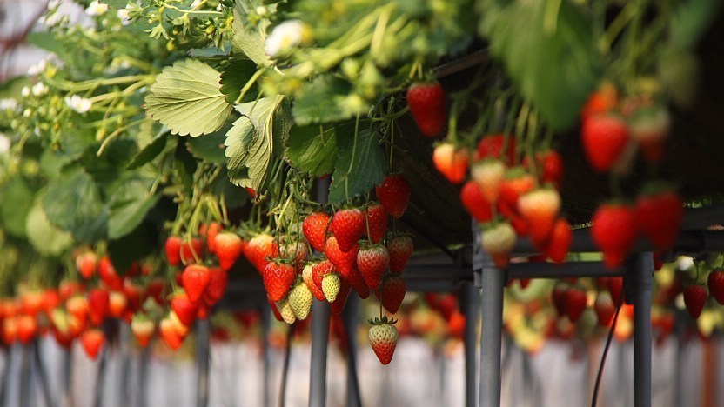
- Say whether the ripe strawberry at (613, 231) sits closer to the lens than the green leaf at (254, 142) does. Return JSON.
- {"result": true}
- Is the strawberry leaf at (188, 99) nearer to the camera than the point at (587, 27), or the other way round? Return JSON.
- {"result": "point at (587, 27)"}
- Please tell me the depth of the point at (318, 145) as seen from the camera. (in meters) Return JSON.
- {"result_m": 1.237}
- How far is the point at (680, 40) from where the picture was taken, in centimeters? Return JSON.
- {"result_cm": 89.3}
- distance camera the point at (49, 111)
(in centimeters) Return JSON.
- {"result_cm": 173.5}
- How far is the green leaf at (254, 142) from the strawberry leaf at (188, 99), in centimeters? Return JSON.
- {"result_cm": 12.7}
